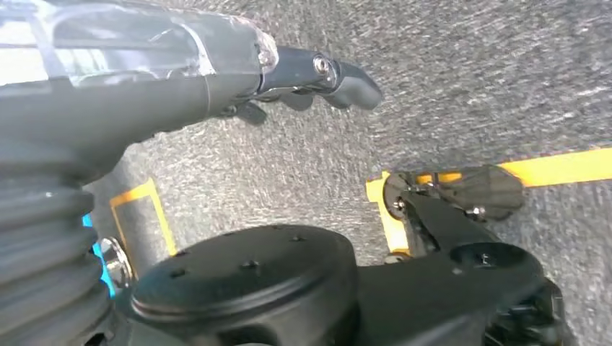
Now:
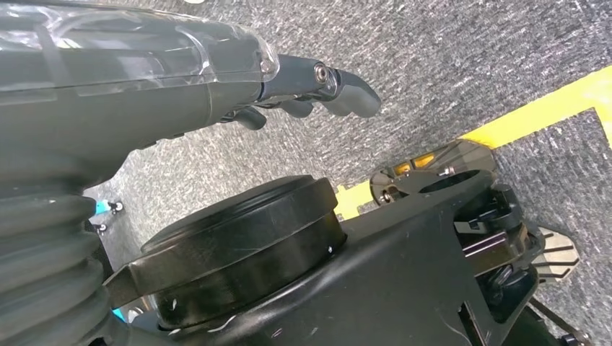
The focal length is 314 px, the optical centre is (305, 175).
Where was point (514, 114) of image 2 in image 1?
[565, 158]
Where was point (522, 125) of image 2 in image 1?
[569, 171]
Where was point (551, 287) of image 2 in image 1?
hidden
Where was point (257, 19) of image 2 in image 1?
out of view
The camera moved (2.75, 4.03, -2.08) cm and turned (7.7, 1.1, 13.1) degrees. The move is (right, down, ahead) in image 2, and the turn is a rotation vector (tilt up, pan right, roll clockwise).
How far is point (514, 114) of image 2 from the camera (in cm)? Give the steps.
In image 1: (565, 158)
Lens distortion: small
With the camera's turn undone = (565, 158) rotated by (-7.7, -1.1, -13.1) degrees = (547, 143)
Shift in x = 547 - 514 = 33 px
Pixels from centre = 547 - 305 = 242 px
Depth = (focal length * move right - pixels from centre * move ahead) / shift = (314 * 2.75 - 242 * (-2.08)) / 33 = (863.5 - (-503.36)) / 33 = 1366.86 / 33 = 41.4 cm
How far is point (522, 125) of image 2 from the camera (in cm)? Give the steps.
In image 1: (569, 171)
Lens distortion: small
With the camera's turn undone = (569, 171) rotated by (-7.7, -1.1, -13.1) degrees = (555, 155)
Shift in x = 555 - 522 = 33 px
Pixels from centre = 555 - 305 = 250 px
Depth = (focal length * move right - pixels from centre * move ahead) / shift = (314 * 2.75 - 250 * (-2.08)) / 33 = (863.5 - (-520)) / 33 = 1383.5 / 33 = 41.9 cm
